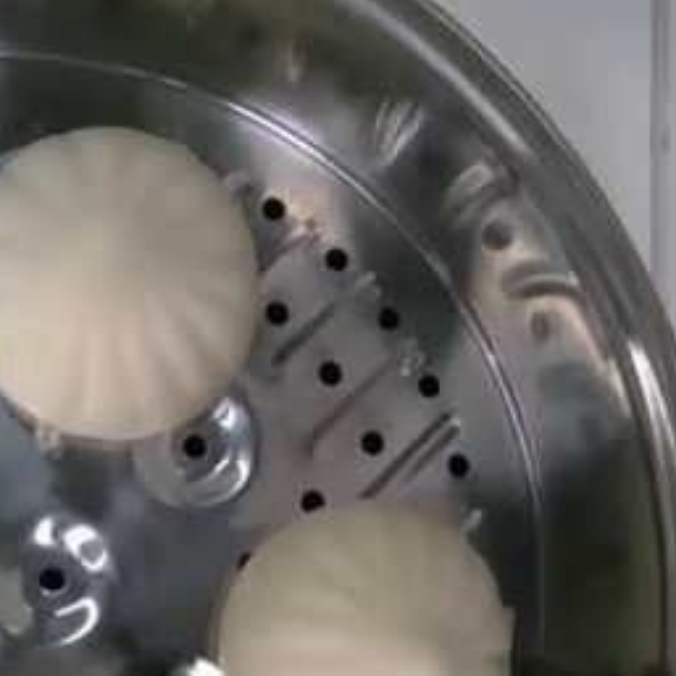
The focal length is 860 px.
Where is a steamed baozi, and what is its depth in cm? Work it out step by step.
Position in the image: (111, 280)
Edge pixels: (109, 127), (109, 440)
Size in pixels = 440 - 127 = 313 px
Physical size ≈ 7.5 cm
Depth = focal length · physical size / size in pixels = 860 · 7.5 / 313 = 20.6 cm
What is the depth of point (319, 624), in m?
0.218
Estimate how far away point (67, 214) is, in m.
0.193
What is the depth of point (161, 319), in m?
0.199
